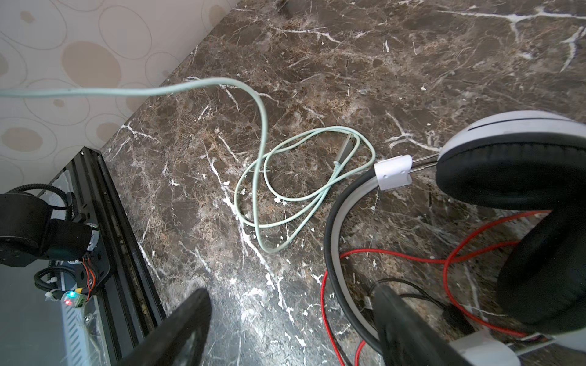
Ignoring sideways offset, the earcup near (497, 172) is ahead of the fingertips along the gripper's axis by 76 mm.
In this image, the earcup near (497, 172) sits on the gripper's right.
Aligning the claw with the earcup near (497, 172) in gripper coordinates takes 154 mm right and 24 mm up.
